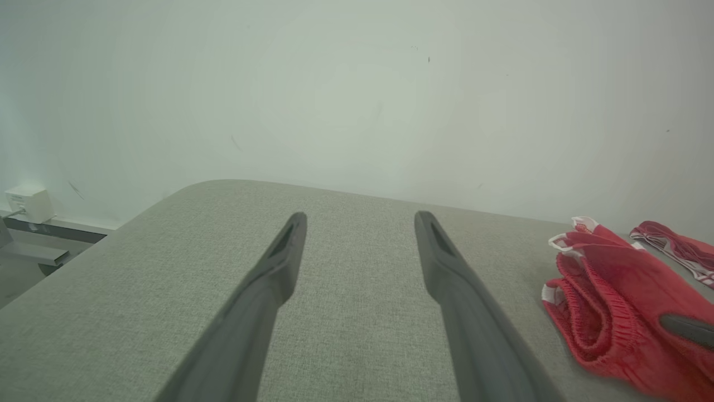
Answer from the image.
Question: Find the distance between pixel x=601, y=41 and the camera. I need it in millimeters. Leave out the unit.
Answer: 512

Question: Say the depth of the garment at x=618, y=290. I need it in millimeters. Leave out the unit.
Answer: 230

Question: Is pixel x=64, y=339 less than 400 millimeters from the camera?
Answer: Yes

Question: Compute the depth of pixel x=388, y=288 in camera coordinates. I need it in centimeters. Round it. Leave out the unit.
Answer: 28

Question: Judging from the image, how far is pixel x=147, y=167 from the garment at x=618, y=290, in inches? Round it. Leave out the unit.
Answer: 35

